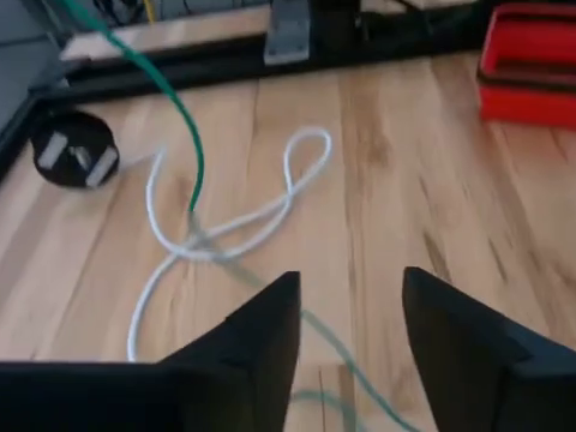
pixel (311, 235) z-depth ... 303 mm
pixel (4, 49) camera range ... 2554 mm
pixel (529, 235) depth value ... 262 mm
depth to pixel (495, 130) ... 328 mm
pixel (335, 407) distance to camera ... 225 mm
